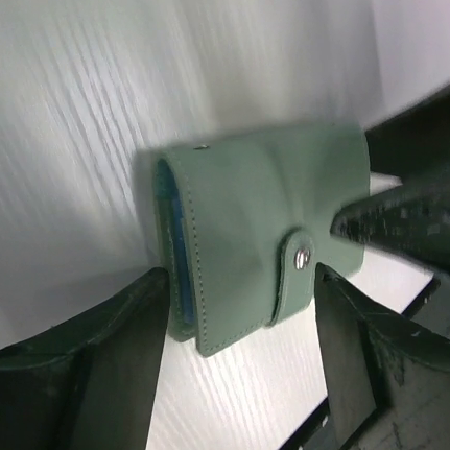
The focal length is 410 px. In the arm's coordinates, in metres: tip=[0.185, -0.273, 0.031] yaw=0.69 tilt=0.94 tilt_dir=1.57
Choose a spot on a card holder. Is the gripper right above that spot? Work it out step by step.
Card holder: at (253, 202)
Going straight down, the gripper lands at: (233, 273)
Error right in the image ≈ 0.010 m
Error up in the image ≈ 0.026 m
Image right, in the arm's axes = (cos(yaw), sin(yaw)) = (cos(0.69), sin(0.69)) = (0.771, 0.637)
Image up, in the arm's axes = (-sin(yaw), cos(yaw)) = (-0.637, 0.771)
Move = error right × image right + error up × image up = 0.010 × (0.771, 0.637) + 0.026 × (-0.637, 0.771) = (-0.009, 0.026) m
Goal = tip + move = (0.185, -0.273) + (-0.009, 0.026) = (0.176, -0.247) m
Distance to move = √((-0.009)² + 0.026²) = 0.028 m
Lined up (within 0.02 m)? 0.028 ≥ 0.02, so no
